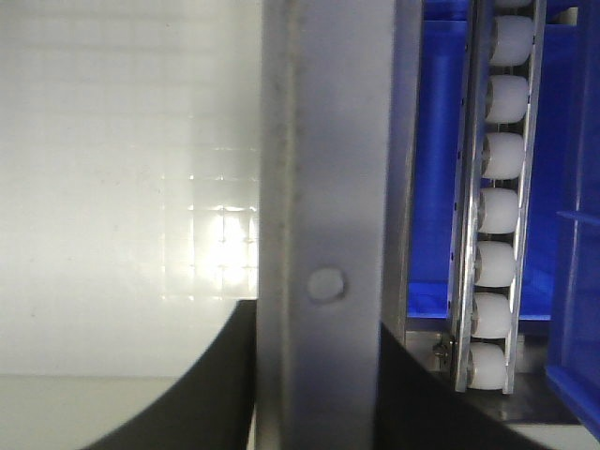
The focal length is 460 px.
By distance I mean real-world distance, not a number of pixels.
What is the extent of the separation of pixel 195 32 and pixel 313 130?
0.216m

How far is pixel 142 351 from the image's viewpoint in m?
0.271

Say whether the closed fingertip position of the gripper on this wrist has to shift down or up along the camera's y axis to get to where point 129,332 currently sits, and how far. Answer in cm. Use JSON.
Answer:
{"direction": "down", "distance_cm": 4.0}

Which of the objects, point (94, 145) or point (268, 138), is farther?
point (94, 145)

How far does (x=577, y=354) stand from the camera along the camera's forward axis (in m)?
0.269

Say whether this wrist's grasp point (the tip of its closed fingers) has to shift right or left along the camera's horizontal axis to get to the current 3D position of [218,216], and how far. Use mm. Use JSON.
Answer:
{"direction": "left", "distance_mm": 47}

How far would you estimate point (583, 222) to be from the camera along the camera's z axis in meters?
0.269

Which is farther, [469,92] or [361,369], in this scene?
[469,92]

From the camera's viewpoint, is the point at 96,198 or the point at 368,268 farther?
the point at 96,198

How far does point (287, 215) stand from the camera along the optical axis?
71mm

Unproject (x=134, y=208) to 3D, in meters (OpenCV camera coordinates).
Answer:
(-0.094, -0.001, 0.265)

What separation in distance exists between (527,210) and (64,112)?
0.277 m

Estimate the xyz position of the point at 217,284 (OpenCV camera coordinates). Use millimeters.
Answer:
(-48, 43, 272)

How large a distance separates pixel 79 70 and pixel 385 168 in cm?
24.3

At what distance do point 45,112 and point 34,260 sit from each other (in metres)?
0.083

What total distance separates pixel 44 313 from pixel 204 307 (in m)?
0.090

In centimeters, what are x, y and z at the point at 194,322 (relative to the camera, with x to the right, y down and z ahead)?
(-6.2, 6.5, 27.3)

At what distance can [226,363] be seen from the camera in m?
0.088

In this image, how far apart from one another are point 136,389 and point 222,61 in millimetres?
193

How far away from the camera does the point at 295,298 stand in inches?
2.85

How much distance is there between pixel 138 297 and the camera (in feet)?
0.884

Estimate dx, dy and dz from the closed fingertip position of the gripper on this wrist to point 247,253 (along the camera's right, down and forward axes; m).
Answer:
(-0.032, -0.005, 0.155)

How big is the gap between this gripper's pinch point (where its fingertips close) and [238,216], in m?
0.155

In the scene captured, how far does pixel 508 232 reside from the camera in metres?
0.285

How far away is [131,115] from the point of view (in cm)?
26.1
